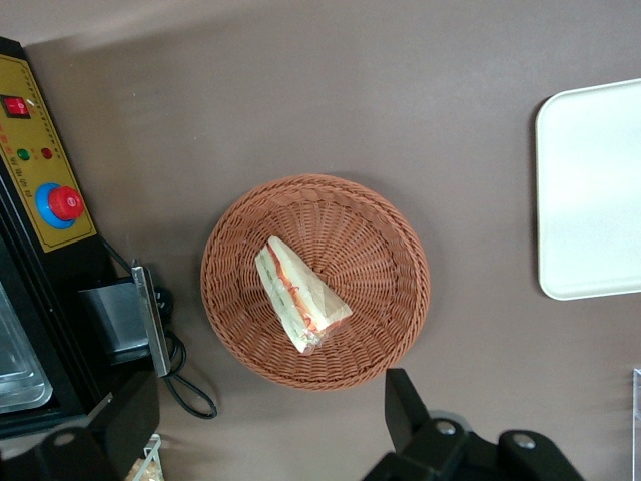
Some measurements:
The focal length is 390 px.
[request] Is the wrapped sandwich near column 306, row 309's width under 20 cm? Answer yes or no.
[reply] yes
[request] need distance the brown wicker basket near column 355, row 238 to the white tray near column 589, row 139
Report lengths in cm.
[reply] about 31.1 cm
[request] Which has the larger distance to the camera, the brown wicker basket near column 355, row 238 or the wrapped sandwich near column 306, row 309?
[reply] the brown wicker basket
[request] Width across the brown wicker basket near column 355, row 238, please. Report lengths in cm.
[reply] about 28.7 cm
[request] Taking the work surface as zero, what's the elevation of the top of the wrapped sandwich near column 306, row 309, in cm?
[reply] about 13.2 cm
